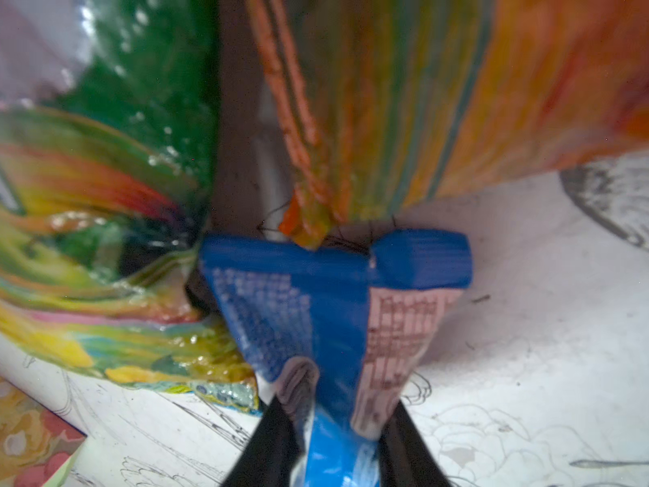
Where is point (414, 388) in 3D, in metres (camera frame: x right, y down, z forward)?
(0.034, 0.051, 0.102)

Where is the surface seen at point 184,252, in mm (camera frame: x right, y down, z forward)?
(-29, 2, 59)

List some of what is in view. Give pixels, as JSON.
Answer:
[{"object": "small blue packet", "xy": [310, 303]}]

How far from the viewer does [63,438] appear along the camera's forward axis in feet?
0.706

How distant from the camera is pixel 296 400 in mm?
79

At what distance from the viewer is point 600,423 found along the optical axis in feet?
0.284

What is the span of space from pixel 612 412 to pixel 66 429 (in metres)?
0.326

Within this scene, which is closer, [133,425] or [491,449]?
[491,449]

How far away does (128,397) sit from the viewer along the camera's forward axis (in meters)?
0.172

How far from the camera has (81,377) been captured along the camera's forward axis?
177 mm

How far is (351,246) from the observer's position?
0.081 m

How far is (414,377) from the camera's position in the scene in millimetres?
100

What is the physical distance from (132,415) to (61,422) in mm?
90

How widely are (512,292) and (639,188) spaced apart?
0.111 feet

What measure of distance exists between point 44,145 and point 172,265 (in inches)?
1.06

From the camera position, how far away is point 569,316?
0.242 feet

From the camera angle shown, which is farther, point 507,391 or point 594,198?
point 507,391

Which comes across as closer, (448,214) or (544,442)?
(448,214)
